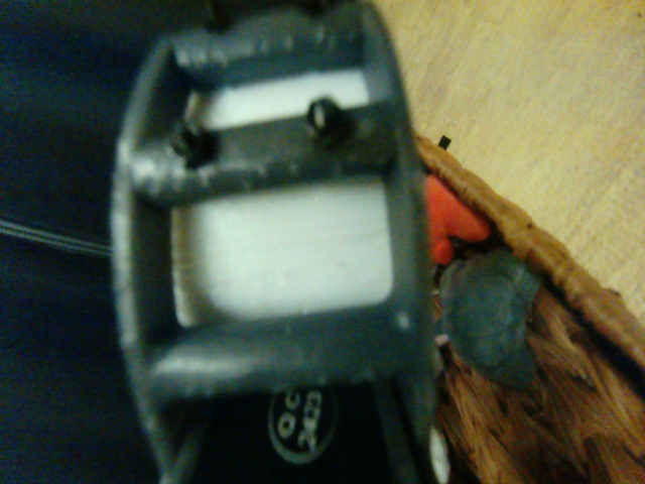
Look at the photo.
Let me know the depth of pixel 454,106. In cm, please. Maybe 22.5 cm.
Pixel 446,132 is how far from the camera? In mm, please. The camera is 228 mm from pixel 446,132.
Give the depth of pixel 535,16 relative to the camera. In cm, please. 16.9 cm or so.
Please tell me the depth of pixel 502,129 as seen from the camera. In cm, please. I'd estimate 18.1 cm.
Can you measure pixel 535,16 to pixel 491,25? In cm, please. Straight line: 3.7 cm.
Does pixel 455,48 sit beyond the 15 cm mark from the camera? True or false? true
